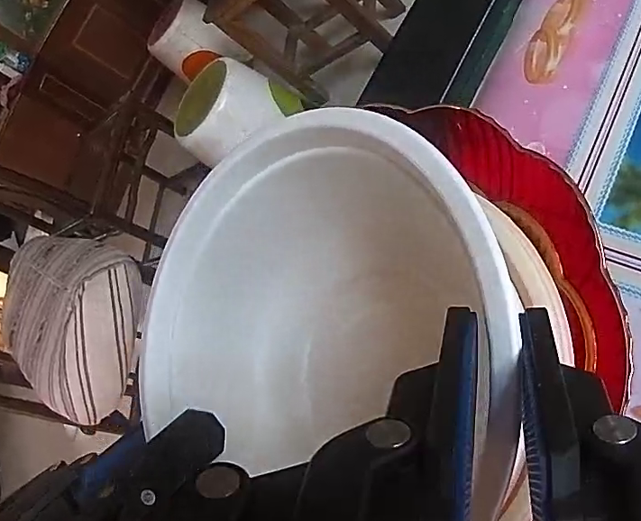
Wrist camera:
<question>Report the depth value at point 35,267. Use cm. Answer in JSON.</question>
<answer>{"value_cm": 130.1}</answer>
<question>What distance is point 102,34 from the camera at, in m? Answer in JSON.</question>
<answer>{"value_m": 2.415}</answer>
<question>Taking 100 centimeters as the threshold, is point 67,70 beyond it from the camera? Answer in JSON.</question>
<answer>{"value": true}</answer>
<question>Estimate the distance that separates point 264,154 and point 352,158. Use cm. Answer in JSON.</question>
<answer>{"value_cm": 3.2}</answer>
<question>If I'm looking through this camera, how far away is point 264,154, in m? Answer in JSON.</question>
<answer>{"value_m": 0.178}</answer>
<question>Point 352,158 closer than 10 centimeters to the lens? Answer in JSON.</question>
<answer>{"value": false}</answer>
